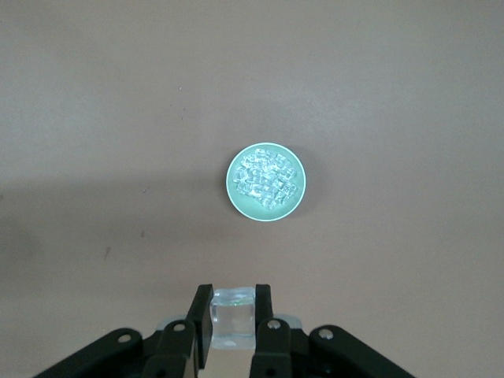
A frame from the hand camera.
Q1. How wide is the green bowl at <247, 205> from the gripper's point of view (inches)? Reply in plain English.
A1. About 5.4 in.

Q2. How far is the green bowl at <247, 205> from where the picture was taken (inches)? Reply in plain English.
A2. It's roughly 21.5 in from the lens.

